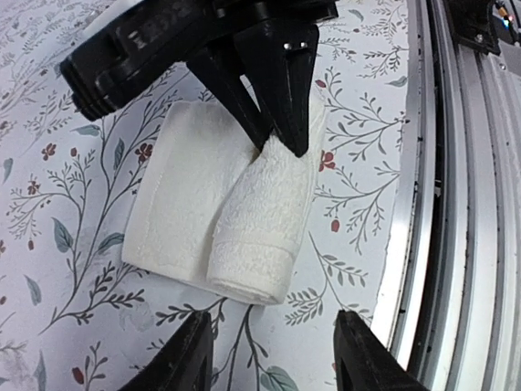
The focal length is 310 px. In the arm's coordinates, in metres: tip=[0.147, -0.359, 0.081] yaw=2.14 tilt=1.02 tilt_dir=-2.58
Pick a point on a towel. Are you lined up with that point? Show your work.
Towel: at (260, 230)
Spot straight below the gripper: (271, 333)
Error right in the image ≈ -0.006 m
Error up in the image ≈ 0.045 m
Image right, in the arm's axes = (cos(yaw), sin(yaw)) = (cos(2.14), sin(2.14)) = (-0.539, 0.842)
Image up, in the arm's axes = (-sin(yaw), cos(yaw)) = (-0.842, -0.539)
Move = error right × image right + error up × image up = -0.006 × (-0.539, 0.842) + 0.045 × (-0.842, -0.539) = (-0.035, -0.029) m
New position = tip + move = (0.147, -0.359) + (-0.035, -0.029) = (0.112, -0.388) m
Length of the move = √((-0.035)² + (-0.029)²) = 0.045 m
Lined up (within 0.02 m)? 0.045 ≥ 0.02, so no
